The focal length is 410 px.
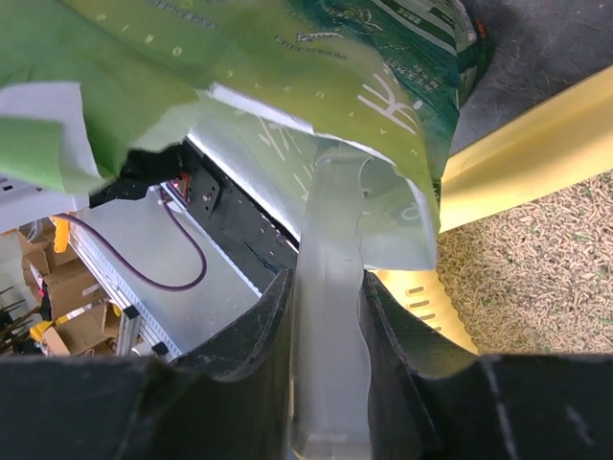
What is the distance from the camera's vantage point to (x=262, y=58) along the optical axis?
0.526ft

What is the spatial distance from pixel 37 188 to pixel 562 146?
1.670 ft

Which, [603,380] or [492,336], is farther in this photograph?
[492,336]

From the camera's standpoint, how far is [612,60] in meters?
0.255

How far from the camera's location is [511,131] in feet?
0.759

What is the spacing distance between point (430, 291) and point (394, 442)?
0.262 meters

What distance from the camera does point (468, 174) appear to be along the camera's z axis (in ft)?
0.787

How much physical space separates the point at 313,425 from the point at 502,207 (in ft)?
0.490

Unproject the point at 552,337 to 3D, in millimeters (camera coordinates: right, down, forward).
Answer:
(207, 91, 331)

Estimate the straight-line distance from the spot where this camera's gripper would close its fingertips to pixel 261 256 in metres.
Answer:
0.426

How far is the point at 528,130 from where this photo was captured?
0.224 metres

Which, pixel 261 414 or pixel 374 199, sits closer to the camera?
pixel 261 414

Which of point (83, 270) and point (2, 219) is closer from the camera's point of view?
point (2, 219)

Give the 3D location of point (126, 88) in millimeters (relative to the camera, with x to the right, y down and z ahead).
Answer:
(-64, -51, 153)

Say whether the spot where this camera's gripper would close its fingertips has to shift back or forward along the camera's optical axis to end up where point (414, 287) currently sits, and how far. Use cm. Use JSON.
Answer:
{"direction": "forward", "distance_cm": 16.9}

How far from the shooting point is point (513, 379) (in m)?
0.032

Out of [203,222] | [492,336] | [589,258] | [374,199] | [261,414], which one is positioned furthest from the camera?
[203,222]

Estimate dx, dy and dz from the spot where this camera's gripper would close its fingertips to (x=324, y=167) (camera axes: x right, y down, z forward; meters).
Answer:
(-0.001, -0.042, 0.010)

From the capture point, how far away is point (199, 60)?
0.523ft

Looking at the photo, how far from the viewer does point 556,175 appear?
0.172 metres

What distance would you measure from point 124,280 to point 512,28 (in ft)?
2.850

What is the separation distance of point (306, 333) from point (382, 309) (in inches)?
1.01

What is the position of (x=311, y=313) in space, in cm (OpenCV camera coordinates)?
(0.2, 2.5, 12.1)

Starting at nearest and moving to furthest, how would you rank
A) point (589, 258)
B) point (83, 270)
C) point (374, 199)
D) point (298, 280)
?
point (298, 280) < point (374, 199) < point (589, 258) < point (83, 270)

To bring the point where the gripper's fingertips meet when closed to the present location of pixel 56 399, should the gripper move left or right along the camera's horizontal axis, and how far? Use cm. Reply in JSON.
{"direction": "left", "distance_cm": 2.8}

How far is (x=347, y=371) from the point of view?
0.354 feet

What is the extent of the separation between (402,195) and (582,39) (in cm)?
21.5
